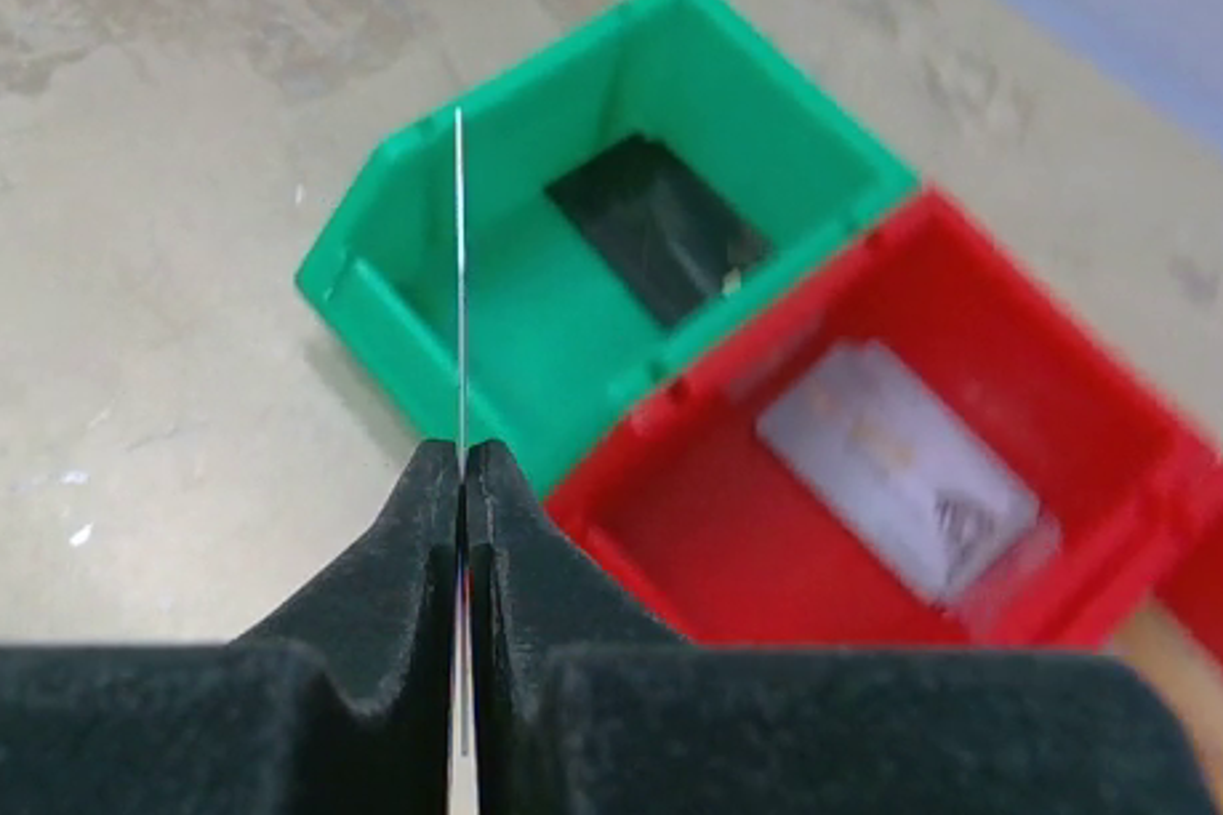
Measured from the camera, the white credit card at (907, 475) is 0.38 m away.
